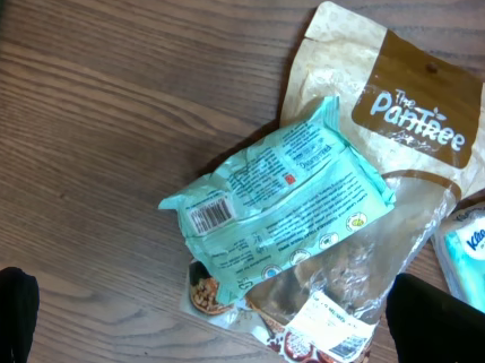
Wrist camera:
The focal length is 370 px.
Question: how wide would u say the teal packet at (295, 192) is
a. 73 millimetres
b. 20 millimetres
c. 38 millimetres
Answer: a

